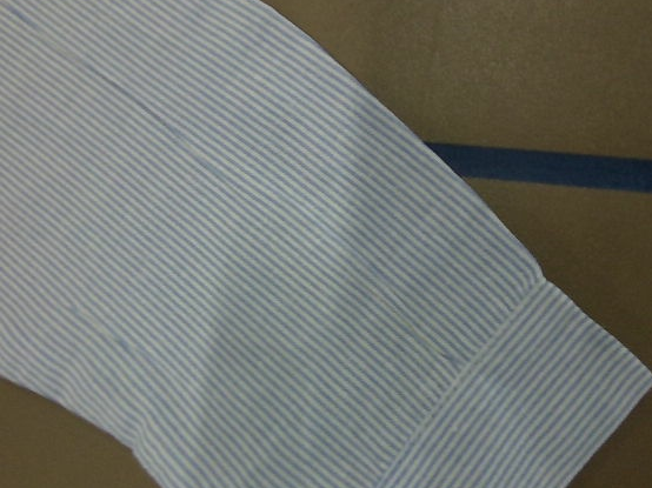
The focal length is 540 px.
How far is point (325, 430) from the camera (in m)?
0.17
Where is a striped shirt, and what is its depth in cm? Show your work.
Location: (252, 281)
Opposite edges: (113, 436), (389, 113)
Size in the image = sqrt((389 - 113)^2 + (436 - 113)^2) = 425 px
Actual size: about 13.7 cm
Depth = focal length * actual size / size in the image = 540 * 13.7 / 425 = 17.4 cm
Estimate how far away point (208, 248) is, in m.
0.18
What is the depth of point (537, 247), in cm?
16.6
